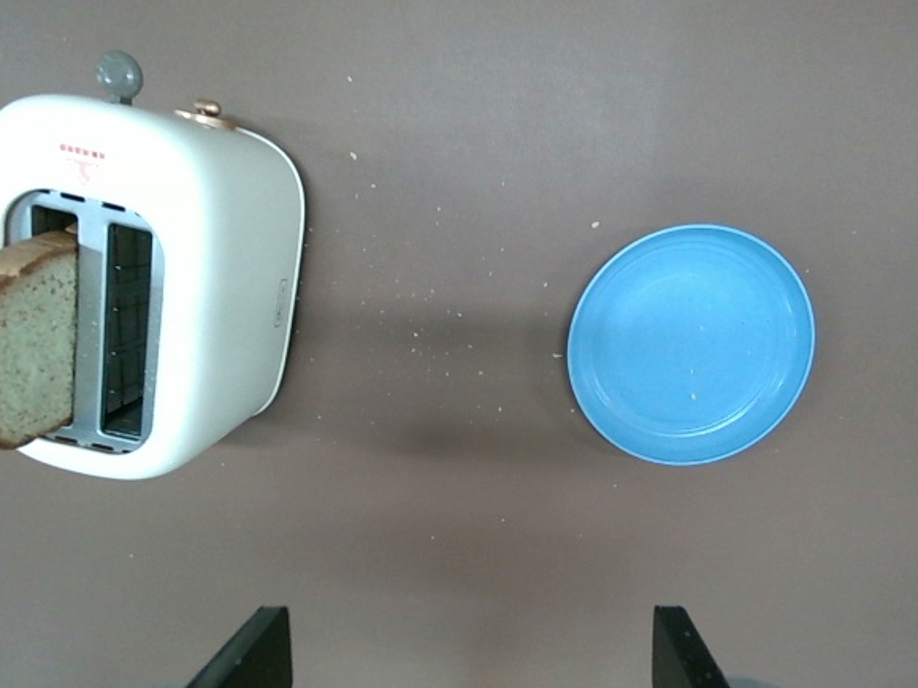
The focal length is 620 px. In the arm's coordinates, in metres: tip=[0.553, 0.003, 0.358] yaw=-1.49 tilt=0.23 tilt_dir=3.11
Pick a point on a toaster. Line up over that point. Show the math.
Toaster: at (184, 205)
Spot straight below the gripper: (511, 324)
Error right in the image ≈ -0.172 m
Error up in the image ≈ 0.103 m
Image right, in the arm's axes = (cos(yaw), sin(yaw)) = (cos(-1.49), sin(-1.49)) = (0.081, -0.997)
Image up, in the arm's axes = (-sin(yaw), cos(yaw)) = (0.997, 0.081)
Move = error right × image right + error up × image up = -0.172 × (0.081, -0.997) + 0.103 × (0.997, 0.081) = (0.089, 0.180) m
Target = tip + move = (0.553, 0.003) + (0.089, 0.180) = (0.642, 0.183) m
Length of the move = √(0.089² + 0.180²) = 0.201 m
Lined up before moving (within 0.02 m)? 0.201 ≥ 0.02, so no
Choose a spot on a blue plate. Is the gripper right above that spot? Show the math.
Blue plate: at (692, 340)
Spot straight below the gripper: (511, 324)
Error right in the image ≈ 0.150 m
Error up in the image ≈ -0.014 m
Image right, in the arm's axes = (cos(yaw), sin(yaw)) = (cos(-1.49), sin(-1.49)) = (0.081, -0.997)
Image up, in the arm's axes = (-sin(yaw), cos(yaw)) = (0.997, 0.081)
Move = error right × image right + error up × image up = 0.150 × (0.081, -0.997) + (-0.014) × (0.997, 0.081) = (-0.002, -0.151) m
Target = tip + move = (0.553, 0.003) + (-0.002, -0.151) = (0.551, -0.148) m
Length of the move = √((-0.002)² + (-0.151)²) = 0.151 m
Lined up (within 0.02 m)? 0.151 ≥ 0.02, so no
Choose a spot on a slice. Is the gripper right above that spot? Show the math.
Slice: at (37, 265)
Spot straight below the gripper: (511, 324)
Error right in the image ≈ -0.238 m
Error up in the image ≈ 0.075 m
Image right, in the arm's axes = (cos(yaw), sin(yaw)) = (cos(-1.49), sin(-1.49)) = (0.081, -0.997)
Image up, in the arm's axes = (-sin(yaw), cos(yaw)) = (0.997, 0.081)
Move = error right × image right + error up × image up = -0.238 × (0.081, -0.997) + 0.075 × (0.997, 0.081) = (0.055, 0.243) m
Target = tip + move = (0.553, 0.003) + (0.055, 0.243) = (0.608, 0.246) m
Length of the move = √(0.055² + 0.243²) = 0.249 m
Lined up (within 0.02 m)? 0.249 ≥ 0.02, so no
